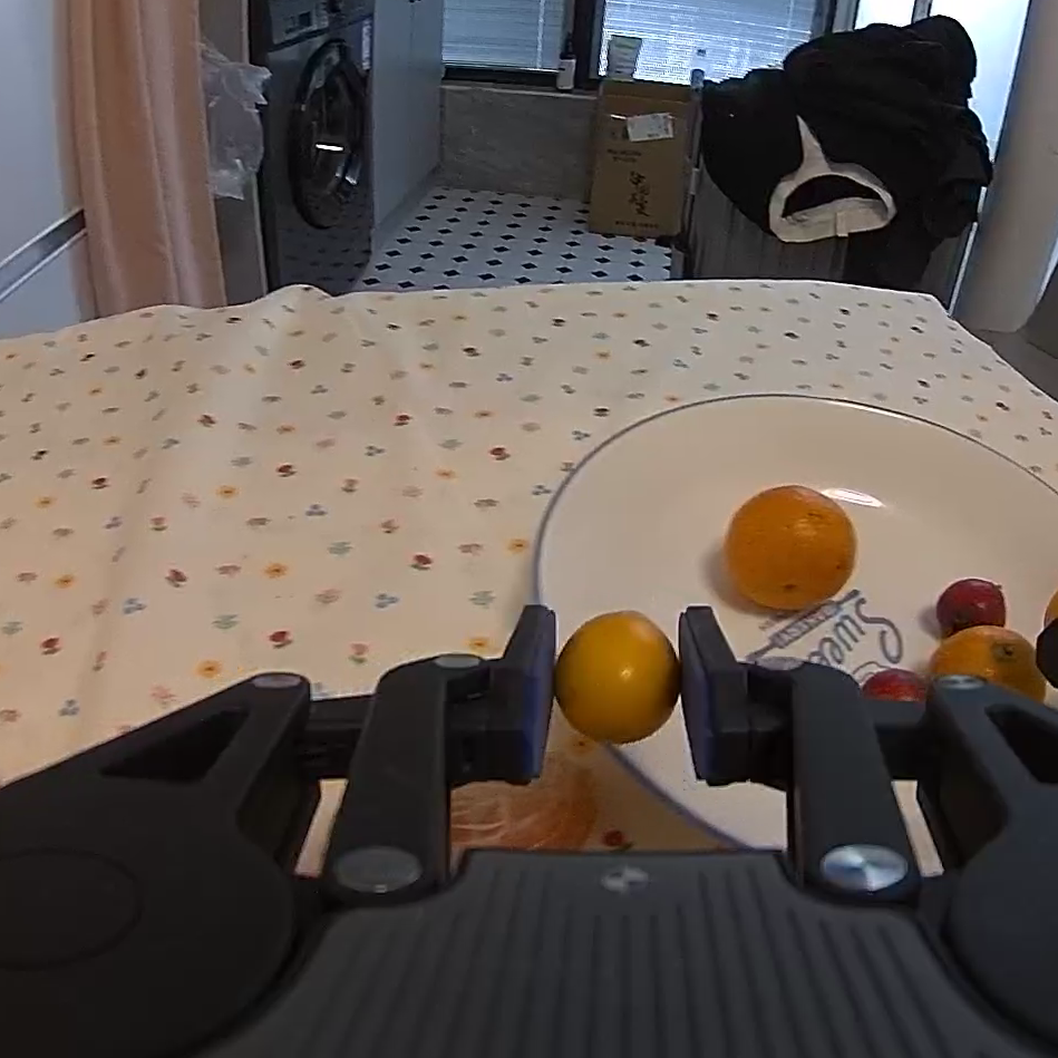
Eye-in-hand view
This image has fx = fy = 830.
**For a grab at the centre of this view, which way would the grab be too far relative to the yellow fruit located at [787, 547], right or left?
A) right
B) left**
B)

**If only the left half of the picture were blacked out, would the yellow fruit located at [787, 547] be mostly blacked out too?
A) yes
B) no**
B)

